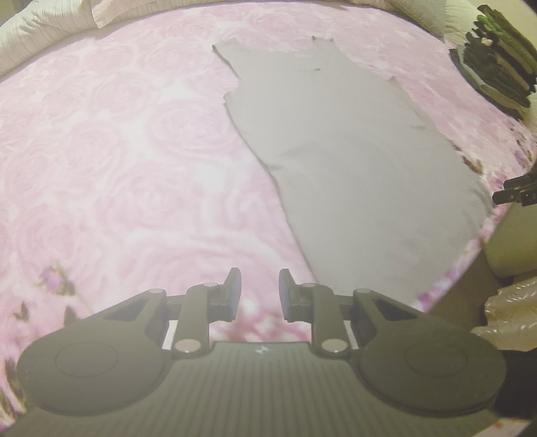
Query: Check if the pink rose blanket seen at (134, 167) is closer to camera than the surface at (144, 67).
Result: Yes
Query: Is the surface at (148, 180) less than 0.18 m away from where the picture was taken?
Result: No
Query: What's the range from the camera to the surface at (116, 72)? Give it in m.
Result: 0.34 m
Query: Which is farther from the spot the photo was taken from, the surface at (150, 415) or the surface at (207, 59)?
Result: The surface at (207, 59)
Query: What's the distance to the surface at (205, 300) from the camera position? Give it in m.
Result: 0.09 m
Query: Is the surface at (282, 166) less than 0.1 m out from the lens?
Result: No
